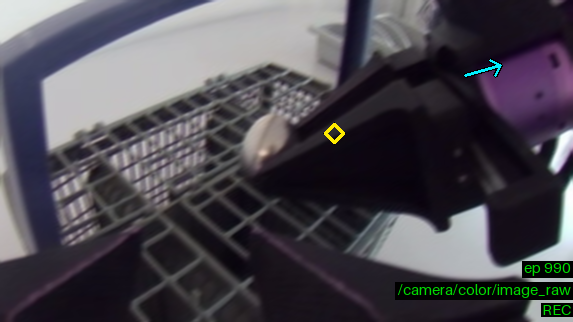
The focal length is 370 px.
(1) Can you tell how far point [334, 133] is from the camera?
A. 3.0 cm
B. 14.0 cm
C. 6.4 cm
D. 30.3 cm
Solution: B.
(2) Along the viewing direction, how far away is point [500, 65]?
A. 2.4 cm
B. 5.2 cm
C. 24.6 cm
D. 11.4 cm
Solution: D.
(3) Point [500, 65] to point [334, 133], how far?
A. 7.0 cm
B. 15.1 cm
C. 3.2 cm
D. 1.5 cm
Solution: A.
